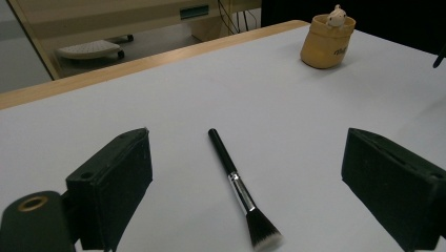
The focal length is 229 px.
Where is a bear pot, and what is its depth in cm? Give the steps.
Position in the image: (326, 42)
Opposite edges: (309, 29), (349, 44)
Size in the image = sqrt((349 - 309)^2 + (44 - 29)^2) = 43 px
True size ≈ 7.5 cm
Depth = focal length * true size / size in the image = 229 * 7.5 / 43 = 39.9 cm
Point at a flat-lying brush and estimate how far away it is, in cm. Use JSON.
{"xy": [239, 189], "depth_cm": 22.5}
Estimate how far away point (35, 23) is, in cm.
108.6
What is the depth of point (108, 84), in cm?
38.2
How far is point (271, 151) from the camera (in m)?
0.272
